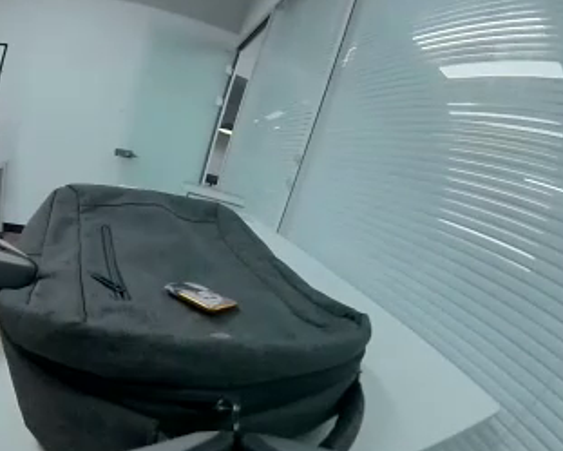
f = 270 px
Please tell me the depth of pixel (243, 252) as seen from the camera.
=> 408mm
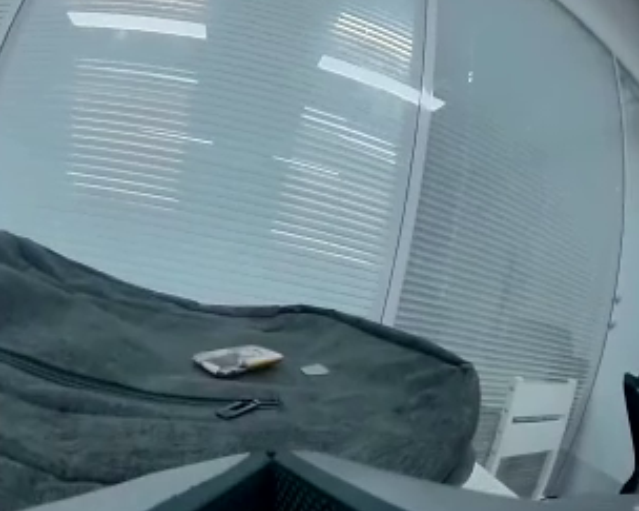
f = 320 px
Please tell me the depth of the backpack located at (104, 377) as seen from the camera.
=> 132mm
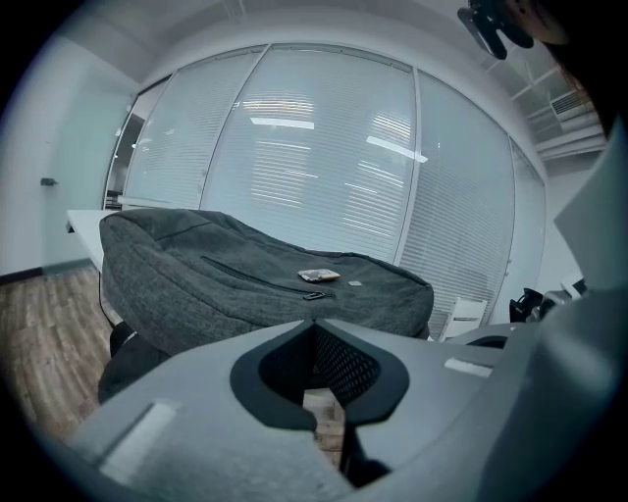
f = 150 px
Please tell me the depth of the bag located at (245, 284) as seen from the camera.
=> 140mm
